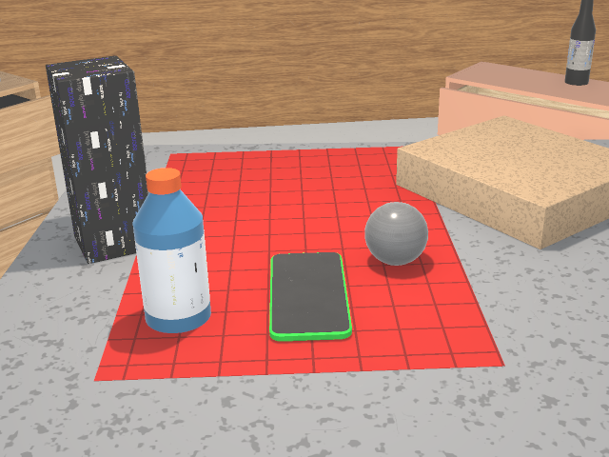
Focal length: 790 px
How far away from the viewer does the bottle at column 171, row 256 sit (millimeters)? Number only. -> 703
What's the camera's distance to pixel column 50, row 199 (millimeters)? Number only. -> 2032
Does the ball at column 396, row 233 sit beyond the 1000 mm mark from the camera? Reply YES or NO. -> NO
